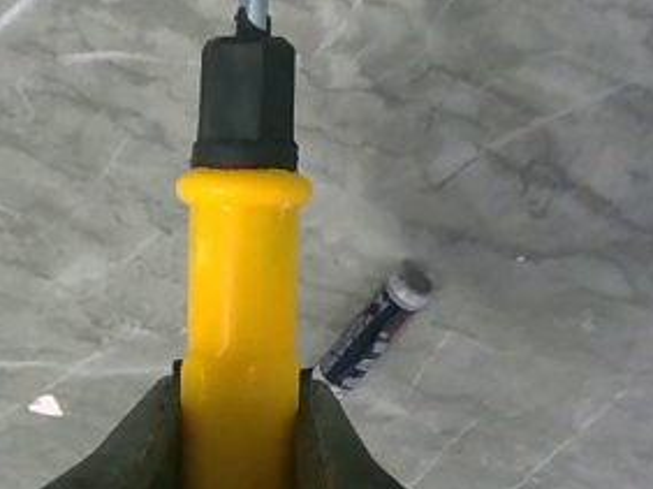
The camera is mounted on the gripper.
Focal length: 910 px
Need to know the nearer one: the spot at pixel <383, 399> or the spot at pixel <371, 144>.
the spot at pixel <371, 144>
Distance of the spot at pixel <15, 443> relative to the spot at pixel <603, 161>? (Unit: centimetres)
17.1 cm
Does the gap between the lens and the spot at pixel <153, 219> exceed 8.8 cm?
yes
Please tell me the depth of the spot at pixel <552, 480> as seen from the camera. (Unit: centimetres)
23.5 cm
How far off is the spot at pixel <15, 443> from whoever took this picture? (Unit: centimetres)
24.6 cm
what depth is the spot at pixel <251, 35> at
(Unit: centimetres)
11.3 cm
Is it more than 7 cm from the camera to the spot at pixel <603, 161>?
yes
